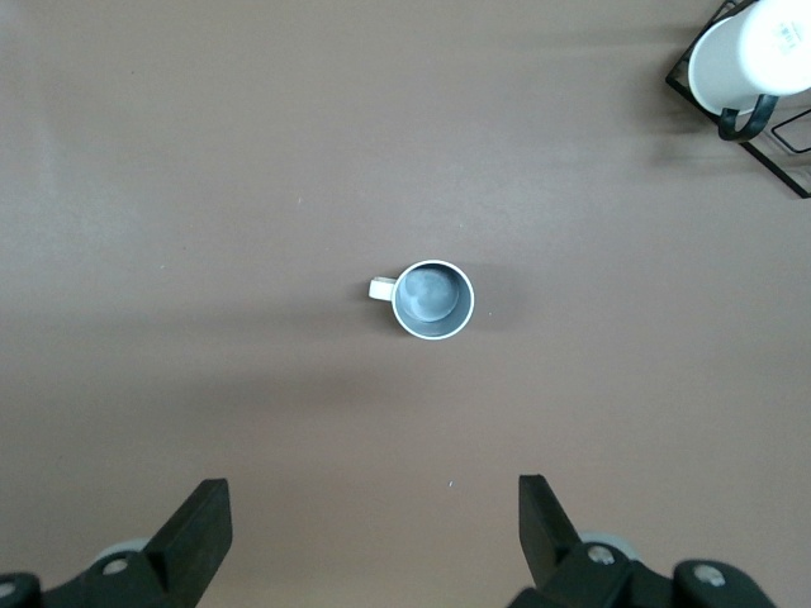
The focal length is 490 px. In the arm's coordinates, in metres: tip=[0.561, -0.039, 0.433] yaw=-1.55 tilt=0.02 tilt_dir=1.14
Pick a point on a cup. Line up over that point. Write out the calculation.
Cup: pixel (428, 297)
Spot straight below the gripper: (403, 322)
Error right in the image ≈ 0.030 m
Error up in the image ≈ 0.025 m
Image right, in the arm's axes = (cos(yaw), sin(yaw)) = (cos(-1.55), sin(-1.55)) = (0.021, -1.000)
Image up, in the arm's axes = (-sin(yaw), cos(yaw)) = (1.000, 0.021)
Move = error right × image right + error up × image up = 0.030 × (0.021, -1.000) + 0.025 × (1.000, 0.021) = (0.026, -0.029) m
New position = tip + move = (0.561, -0.039) + (0.026, -0.029) = (0.587, -0.068) m
Length of the move = √(0.026² + (-0.029)²) = 0.039 m
Lined up before moving (within 0.02 m)? 0.039 ≥ 0.02, so no
